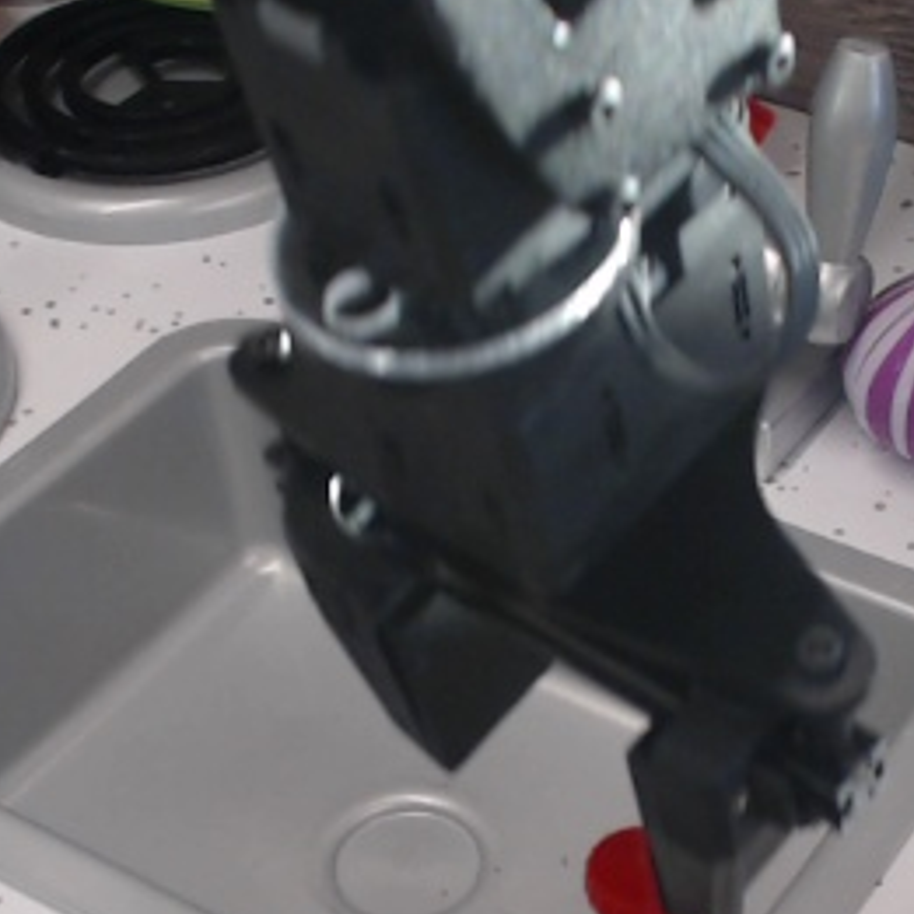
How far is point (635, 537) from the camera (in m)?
0.260
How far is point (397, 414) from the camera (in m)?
0.244
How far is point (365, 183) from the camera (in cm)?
20.9
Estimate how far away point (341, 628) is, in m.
0.304
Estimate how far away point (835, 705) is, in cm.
24.3
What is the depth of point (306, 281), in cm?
22.8
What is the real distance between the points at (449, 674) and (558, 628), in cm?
4.9
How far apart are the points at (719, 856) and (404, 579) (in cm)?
6.4
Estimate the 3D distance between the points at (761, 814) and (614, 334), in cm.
6.8
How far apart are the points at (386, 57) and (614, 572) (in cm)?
7.9
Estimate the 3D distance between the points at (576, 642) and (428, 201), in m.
0.084
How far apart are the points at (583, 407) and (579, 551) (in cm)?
2.1
